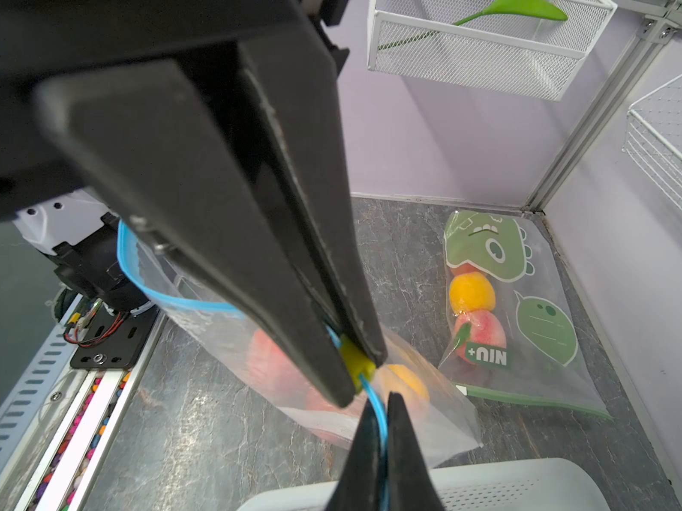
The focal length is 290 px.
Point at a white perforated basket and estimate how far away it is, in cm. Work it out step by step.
Position in the image: (513, 54)
Endpoints: (369, 50), (590, 50)
Size in pixels = 590 - 369 = 221 px
Physical size ≈ 26.6 cm
Distance = focal length · physical size / size in pixels = 290 · 26.6 / 221 = 34.9 cm
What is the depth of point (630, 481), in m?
0.384
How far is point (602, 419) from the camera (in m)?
0.428
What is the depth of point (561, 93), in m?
0.378
